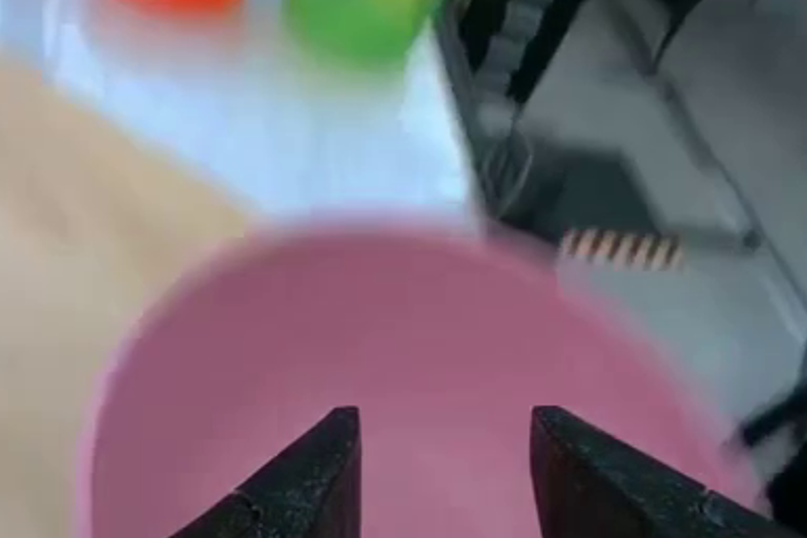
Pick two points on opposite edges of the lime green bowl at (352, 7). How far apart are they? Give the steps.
Real size ≈ 10.7 cm
Edges: (286, 1), (435, 5)
Apparent size = √((435 - 286)² + (5 - 1)²) = 149 px
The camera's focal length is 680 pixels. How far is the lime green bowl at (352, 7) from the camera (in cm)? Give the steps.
Depth = focal length · real size / apparent size = 680 · 10.7 / 149 = 48.8 cm
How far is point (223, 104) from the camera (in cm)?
41.7
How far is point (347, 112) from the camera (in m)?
0.452
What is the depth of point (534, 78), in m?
0.871
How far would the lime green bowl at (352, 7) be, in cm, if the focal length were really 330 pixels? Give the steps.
Depth = focal length · real size / apparent size = 330 · 10.7 / 149 = 23.7 cm
